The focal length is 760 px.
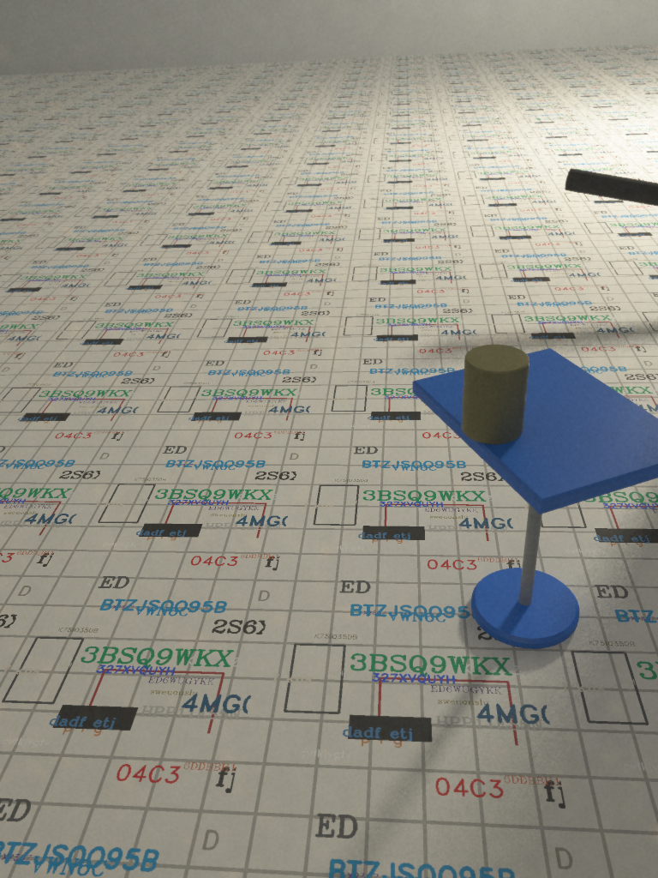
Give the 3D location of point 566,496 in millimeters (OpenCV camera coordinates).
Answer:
(98, 24, 315)

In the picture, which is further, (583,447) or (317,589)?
(317,589)

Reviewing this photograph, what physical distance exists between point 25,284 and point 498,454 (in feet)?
2.56

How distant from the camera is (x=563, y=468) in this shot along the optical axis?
329 mm

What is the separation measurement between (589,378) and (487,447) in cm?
8.7

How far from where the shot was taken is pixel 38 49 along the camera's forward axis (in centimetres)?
284.5

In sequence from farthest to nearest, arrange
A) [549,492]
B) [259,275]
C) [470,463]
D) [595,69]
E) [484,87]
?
[595,69], [484,87], [259,275], [470,463], [549,492]

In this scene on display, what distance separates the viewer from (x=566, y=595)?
1.436ft

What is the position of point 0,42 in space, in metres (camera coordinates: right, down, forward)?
(-1.221, -1.473, 2.843)

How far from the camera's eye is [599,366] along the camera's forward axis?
685 millimetres

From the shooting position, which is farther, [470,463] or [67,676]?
[470,463]

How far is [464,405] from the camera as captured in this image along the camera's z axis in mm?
348

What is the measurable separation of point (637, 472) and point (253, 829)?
0.23m

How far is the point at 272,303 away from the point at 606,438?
558 mm

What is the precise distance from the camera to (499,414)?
1.108ft

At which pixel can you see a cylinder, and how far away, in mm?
[494, 393], 333 mm

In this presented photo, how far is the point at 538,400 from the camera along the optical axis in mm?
378

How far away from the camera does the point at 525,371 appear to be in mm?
332
